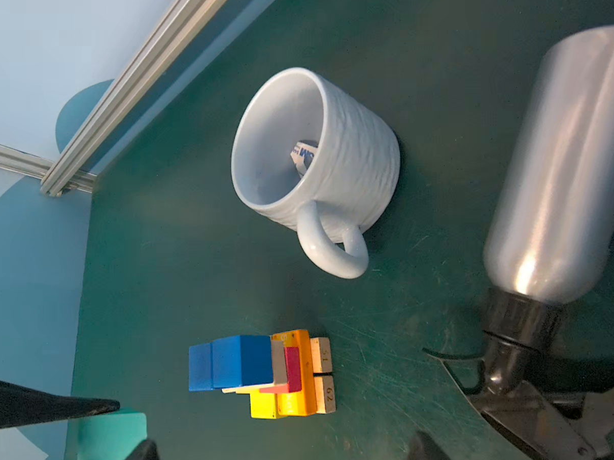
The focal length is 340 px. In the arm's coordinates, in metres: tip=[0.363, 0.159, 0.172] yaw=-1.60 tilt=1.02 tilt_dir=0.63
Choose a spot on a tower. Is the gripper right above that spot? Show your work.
Tower: at (262, 374)
Where the gripper would land: (459, 403)
Offset right in the image ≈ -0.098 m
Offset up in the image ≈ 0.017 m
Image right, in the arm's axes = (cos(yaw), sin(yaw)) = (cos(-1.60), sin(-1.60)) = (-0.029, -1.000)
Image up, in the arm's axes = (-sin(yaw), cos(yaw)) = (1.000, -0.029)
Move = offset right · image right + offset up · image up = -0.098 · (-0.029, -1.000) + 0.017 · (1.000, -0.029) = (0.020, 0.098) m
New position = tip + move = (0.363, 0.159) + (0.020, 0.098) = (0.383, 0.257) m
Length of the move = √(0.020² + 0.098²) = 0.100 m
Lined up (within 0.02 m)? 0.100 ≥ 0.02, so no
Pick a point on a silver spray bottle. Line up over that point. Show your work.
Silver spray bottle: at (574, 159)
Where the gripper would land: (459, 403)
Offset right in the image ≈ 0.075 m
Offset up in the image ≈ 0.101 m
Image right, in the arm's axes = (cos(yaw), sin(yaw)) = (cos(-1.60), sin(-1.60)) = (-0.029, -1.000)
Image up, in the arm's axes = (-sin(yaw), cos(yaw)) = (1.000, -0.029)
Move = offset right · image right + offset up · image up = 0.075 · (-0.029, -1.000) + 0.101 · (1.000, -0.029) = (0.099, -0.078) m
New position = tip + move = (0.363, 0.159) + (0.099, -0.078) = (0.462, 0.081) m
Length of the move = √(0.099² + (-0.078)²) = 0.126 m
Lined up already (within 0.02 m)? 0.126 ≥ 0.02, so no
